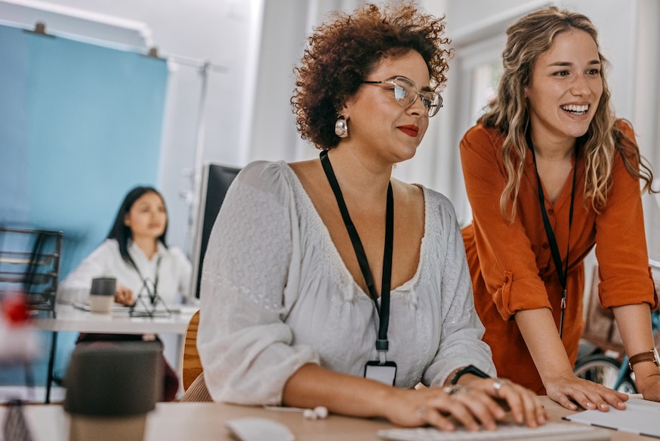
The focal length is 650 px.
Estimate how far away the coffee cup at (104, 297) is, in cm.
272.5
